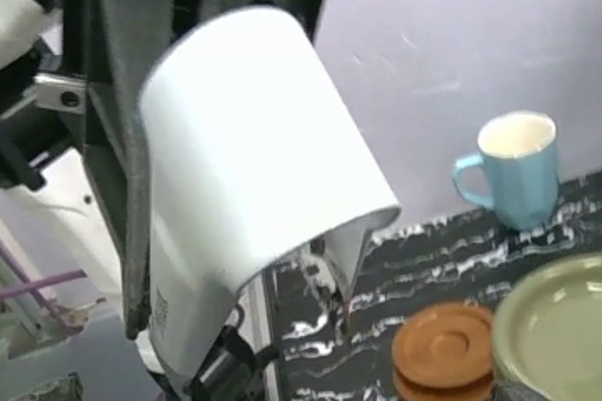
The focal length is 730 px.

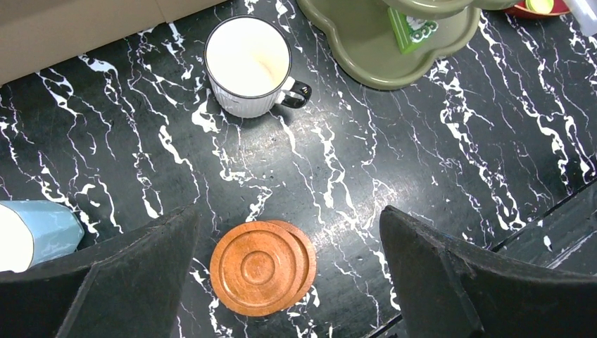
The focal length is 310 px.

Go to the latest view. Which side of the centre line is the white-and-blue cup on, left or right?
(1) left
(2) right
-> (1) left
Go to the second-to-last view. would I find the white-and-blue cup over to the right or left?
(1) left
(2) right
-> (2) right
